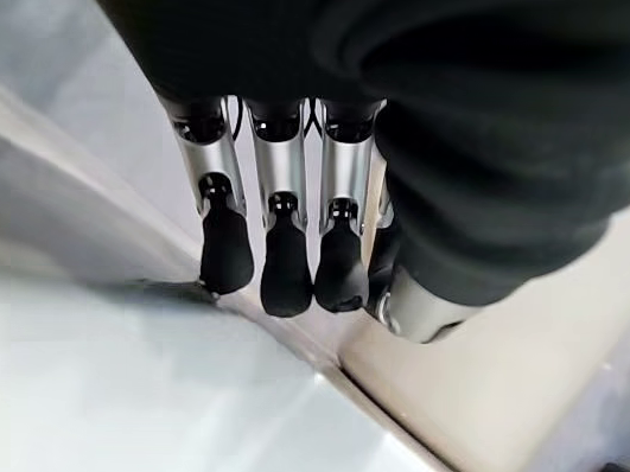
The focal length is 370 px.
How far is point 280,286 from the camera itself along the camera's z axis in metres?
0.129

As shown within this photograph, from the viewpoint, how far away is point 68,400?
68 mm

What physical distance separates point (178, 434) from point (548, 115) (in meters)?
0.094

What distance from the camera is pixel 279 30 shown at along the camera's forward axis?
0.217 ft

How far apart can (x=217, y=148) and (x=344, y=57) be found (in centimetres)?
7.2

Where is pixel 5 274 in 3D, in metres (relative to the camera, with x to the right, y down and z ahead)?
(-0.065, 0.008, 0.080)

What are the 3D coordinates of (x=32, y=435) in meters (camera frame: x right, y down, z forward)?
(-0.046, 0.033, 0.059)

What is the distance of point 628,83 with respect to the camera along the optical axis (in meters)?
0.044

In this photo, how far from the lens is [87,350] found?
80 millimetres

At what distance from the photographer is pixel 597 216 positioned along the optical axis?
5.9cm

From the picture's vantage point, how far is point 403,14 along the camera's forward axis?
0.053 metres

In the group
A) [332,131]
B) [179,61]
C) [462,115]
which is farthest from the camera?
[332,131]

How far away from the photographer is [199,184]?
0.432ft

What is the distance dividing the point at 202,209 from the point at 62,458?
85mm

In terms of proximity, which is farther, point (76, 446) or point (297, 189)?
point (297, 189)

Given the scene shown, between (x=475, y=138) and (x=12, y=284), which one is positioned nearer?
(x=475, y=138)

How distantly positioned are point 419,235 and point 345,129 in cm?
5.2
